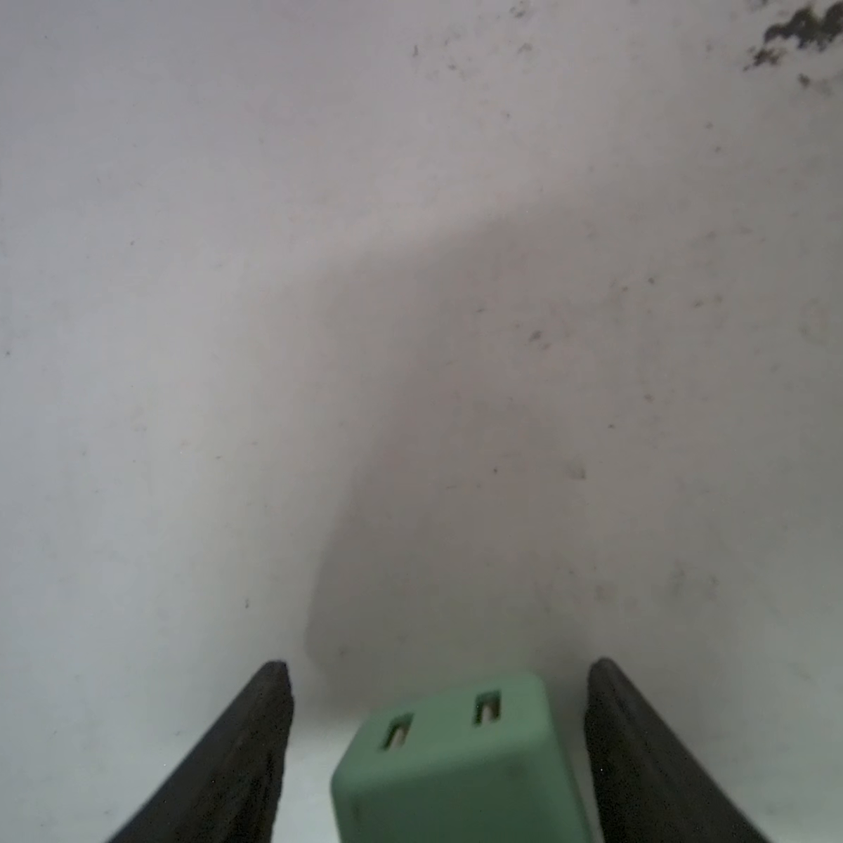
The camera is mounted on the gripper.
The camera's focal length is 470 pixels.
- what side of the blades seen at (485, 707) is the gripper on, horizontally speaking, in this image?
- left
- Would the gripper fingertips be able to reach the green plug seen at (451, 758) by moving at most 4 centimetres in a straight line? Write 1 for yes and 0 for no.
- 1
